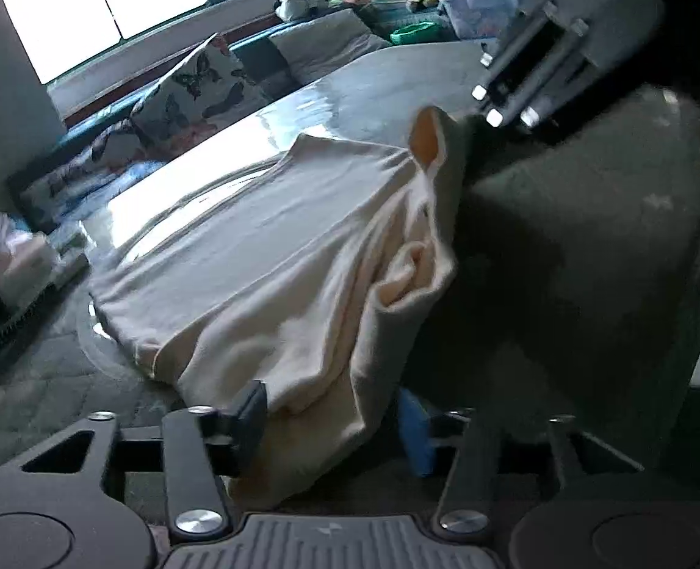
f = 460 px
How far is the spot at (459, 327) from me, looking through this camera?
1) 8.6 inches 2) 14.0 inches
1

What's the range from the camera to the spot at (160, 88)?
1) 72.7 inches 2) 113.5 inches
1

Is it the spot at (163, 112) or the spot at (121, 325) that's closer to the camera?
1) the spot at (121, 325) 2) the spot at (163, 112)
1

